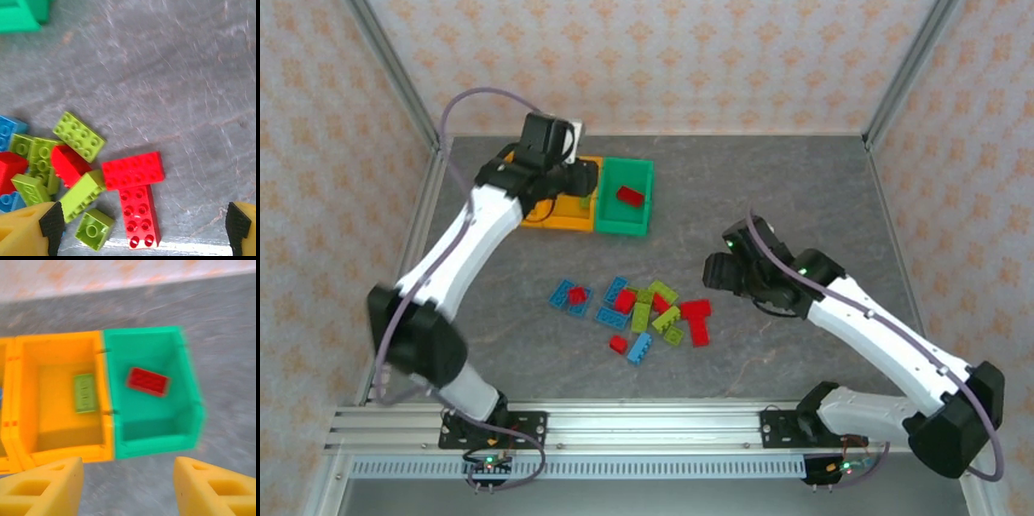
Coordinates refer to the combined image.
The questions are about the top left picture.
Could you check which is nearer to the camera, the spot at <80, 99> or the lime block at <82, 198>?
The lime block at <82, 198>
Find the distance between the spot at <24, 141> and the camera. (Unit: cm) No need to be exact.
29cm
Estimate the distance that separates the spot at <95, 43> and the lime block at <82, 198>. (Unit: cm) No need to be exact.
19cm
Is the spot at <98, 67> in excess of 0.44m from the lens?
No
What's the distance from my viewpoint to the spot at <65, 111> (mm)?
298mm
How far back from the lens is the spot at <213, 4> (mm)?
245mm
